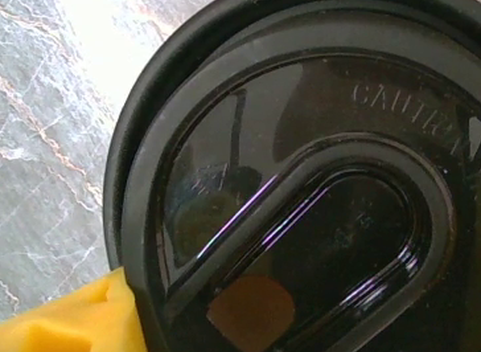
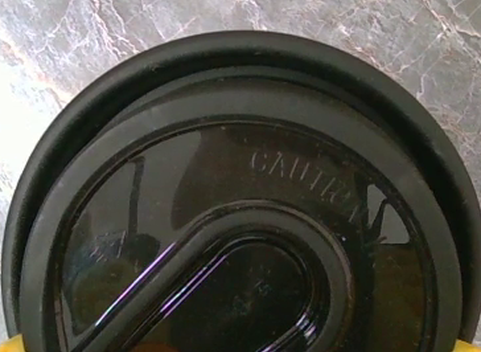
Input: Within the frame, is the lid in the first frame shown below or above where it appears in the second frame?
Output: Above
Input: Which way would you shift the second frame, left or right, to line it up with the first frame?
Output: Right
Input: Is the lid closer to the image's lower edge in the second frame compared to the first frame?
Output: Yes
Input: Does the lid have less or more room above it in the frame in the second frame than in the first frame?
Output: More
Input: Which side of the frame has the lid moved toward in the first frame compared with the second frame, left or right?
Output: Right
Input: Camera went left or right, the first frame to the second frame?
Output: Right
